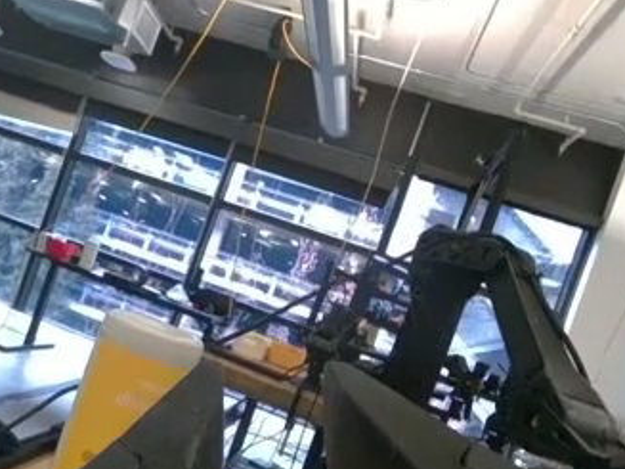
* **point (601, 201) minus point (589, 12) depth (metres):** 1.05
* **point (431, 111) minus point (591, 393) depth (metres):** 4.19
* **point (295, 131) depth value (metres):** 4.79
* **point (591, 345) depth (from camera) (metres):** 4.25
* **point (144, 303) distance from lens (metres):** 4.39
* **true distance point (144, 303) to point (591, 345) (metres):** 3.04
